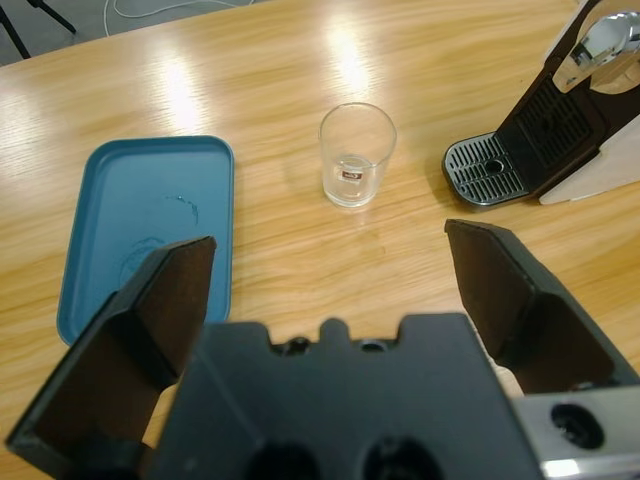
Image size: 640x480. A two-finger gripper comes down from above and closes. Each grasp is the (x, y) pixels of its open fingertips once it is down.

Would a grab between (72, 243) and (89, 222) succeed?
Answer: No

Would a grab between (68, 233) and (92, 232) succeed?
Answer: Yes

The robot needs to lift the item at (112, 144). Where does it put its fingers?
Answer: [[64, 204], [107, 215]]

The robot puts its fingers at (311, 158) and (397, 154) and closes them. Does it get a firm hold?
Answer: Yes

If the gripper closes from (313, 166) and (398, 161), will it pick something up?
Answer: Yes

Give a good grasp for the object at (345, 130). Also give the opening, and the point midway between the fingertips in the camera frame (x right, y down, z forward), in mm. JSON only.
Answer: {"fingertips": [[310, 144], [400, 157]], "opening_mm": 90, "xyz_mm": [28, -108, 296]}

